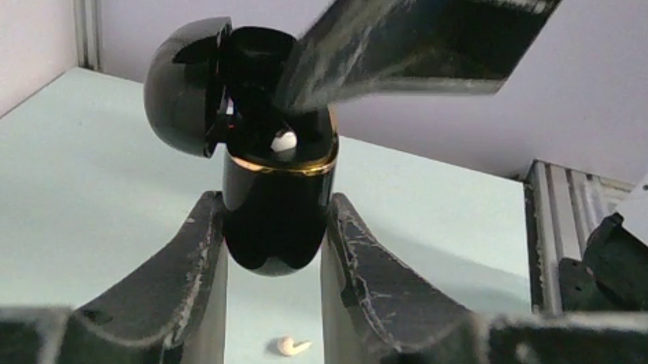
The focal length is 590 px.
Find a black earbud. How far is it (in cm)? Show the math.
Pixel: (217, 65)
Endpoints: (194, 23), (310, 260)
Size in the image = √((310 − 194)² + (260 − 23)²) = 264 px
Physical size ≈ 5.6 cm
Depth = focal length × physical size / size in the image = 590 × 5.6 / 264 = 12.5 cm
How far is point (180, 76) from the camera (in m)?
0.112
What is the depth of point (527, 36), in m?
0.148
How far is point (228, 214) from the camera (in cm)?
12.6
